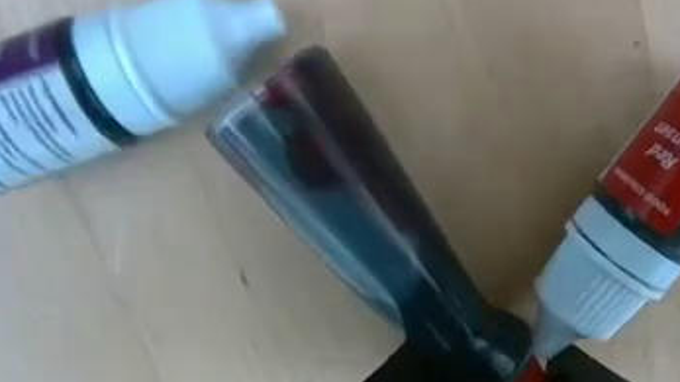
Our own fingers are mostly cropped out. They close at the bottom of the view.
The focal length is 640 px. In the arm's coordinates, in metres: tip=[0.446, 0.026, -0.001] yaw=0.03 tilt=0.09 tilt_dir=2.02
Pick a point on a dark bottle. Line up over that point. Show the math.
Dark bottle: pixel (361, 222)
Spot straight below the gripper: (483, 369)
Error right in the picture: about -0.018 m
Error up in the picture: about 0.030 m
Picture right, in the arm's axes = (cos(yaw), sin(yaw)) = (cos(0.03), sin(0.03)) = (1.000, 0.030)
Picture up, in the arm's axes = (-sin(yaw), cos(yaw)) = (-0.030, 1.000)
Move = error right * picture right + error up * picture up = -0.018 * (1.000, 0.030) + 0.030 * (-0.030, 1.000) = (-0.019, 0.029) m
Goal = tip + move = (0.446, 0.026) + (-0.019, 0.029) = (0.427, 0.055) m
Distance to move = sqrt((-0.019)^2 + 0.029^2) = 0.035 m
Lined up to begin with (within 0.02 m)? 0.035 >= 0.02, so no
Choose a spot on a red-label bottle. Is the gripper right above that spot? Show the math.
Red-label bottle: pixel (677, 185)
Spot straight below the gripper: (483, 369)
Error right in the picture: about 0.025 m
Error up in the picture: about 0.034 m
Picture right, in the arm's axes = (cos(yaw), sin(yaw)) = (cos(0.03), sin(0.03)) = (1.000, 0.030)
Picture up, in the arm's axes = (-sin(yaw), cos(yaw)) = (-0.030, 1.000)
Move = error right * picture right + error up * picture up = 0.025 * (1.000, 0.030) + 0.034 * (-0.030, 1.000) = (0.024, 0.035) m
Goal = tip + move = (0.446, 0.026) + (0.024, 0.035) = (0.470, 0.061) m
Distance to move = sqrt(0.024^2 + 0.035^2) = 0.042 m
Lined up (within 0.02 m)? 0.042 >= 0.02, so no
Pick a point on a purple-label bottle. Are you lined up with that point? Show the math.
Purple-label bottle: pixel (77, 87)
Spot straight below the gripper: (483, 369)
Error right in the picture: about -0.056 m
Error up in the picture: about 0.048 m
Picture right, in the arm's axes = (cos(yaw), sin(yaw)) = (cos(0.03), sin(0.03)) = (1.000, 0.030)
Picture up, in the arm's axes = (-sin(yaw), cos(yaw)) = (-0.030, 1.000)
Move = error right * picture right + error up * picture up = -0.056 * (1.000, 0.030) + 0.048 * (-0.030, 1.000) = (-0.057, 0.046) m
Goal = tip + move = (0.446, 0.026) + (-0.057, 0.046) = (0.389, 0.072) m
Distance to move = sqrt((-0.057)^2 + 0.046^2) = 0.073 m
Lined up (within 0.02 m)? 0.073 >= 0.02, so no
